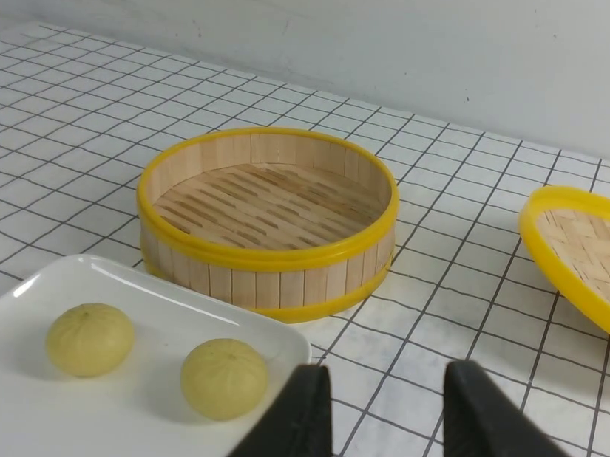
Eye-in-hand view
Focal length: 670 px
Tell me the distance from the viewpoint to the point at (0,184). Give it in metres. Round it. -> ~0.71 metres.
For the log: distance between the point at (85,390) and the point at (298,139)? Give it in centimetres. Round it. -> ~32 centimetres.
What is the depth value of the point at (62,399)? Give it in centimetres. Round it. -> ~46 centimetres.
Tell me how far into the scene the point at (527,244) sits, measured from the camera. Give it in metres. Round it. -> ~0.49 metres.
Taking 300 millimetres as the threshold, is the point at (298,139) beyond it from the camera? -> Yes.
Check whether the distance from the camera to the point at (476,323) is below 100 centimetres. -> Yes.
